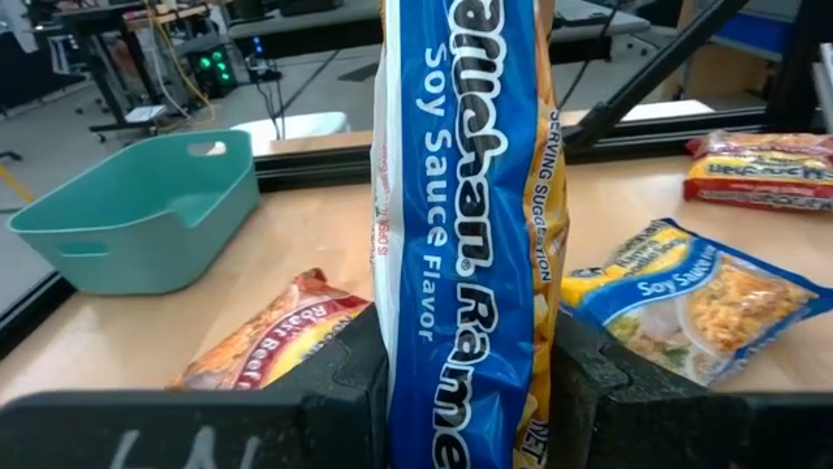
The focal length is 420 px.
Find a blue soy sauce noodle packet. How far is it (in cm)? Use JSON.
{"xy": [467, 222], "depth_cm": 6.8}
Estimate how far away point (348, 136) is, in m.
0.621
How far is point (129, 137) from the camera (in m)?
3.466
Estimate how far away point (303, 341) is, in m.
0.244
